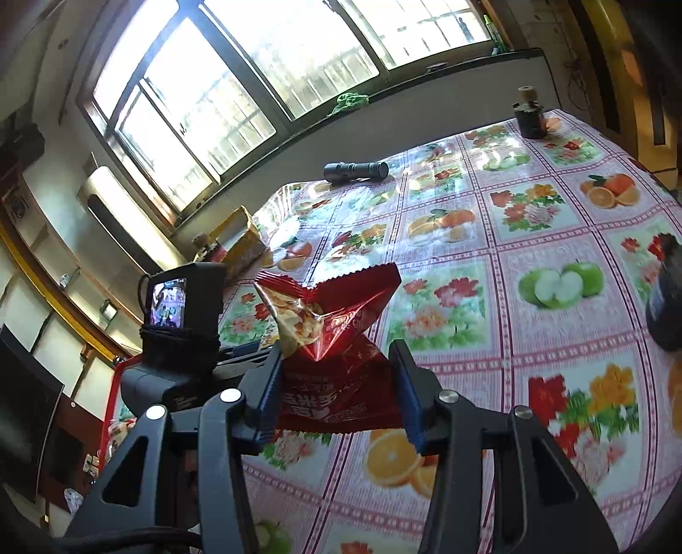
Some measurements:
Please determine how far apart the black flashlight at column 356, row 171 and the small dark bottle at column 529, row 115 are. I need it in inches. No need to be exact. 14
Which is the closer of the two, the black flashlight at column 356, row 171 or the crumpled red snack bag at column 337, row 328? crumpled red snack bag
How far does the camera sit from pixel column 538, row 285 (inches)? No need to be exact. 7
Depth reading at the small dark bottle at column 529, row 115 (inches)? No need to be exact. 11
